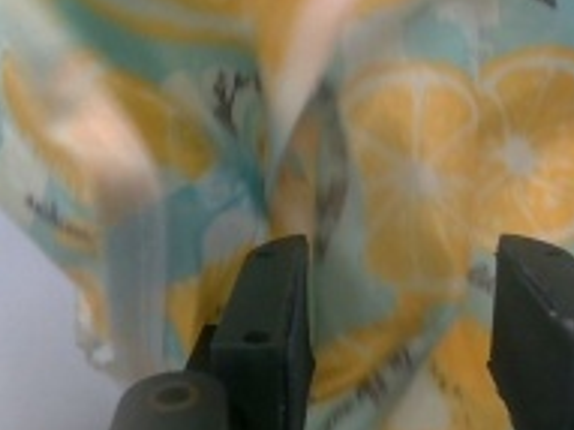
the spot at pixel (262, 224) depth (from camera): 0.135 m
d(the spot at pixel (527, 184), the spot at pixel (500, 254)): 0.048 m
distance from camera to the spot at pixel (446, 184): 0.121 m
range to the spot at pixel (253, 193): 0.134 m
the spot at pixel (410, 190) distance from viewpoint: 0.118 m
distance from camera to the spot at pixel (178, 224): 0.120 m
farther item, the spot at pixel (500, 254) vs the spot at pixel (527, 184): the spot at pixel (527, 184)
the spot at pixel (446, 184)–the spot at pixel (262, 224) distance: 0.038 m
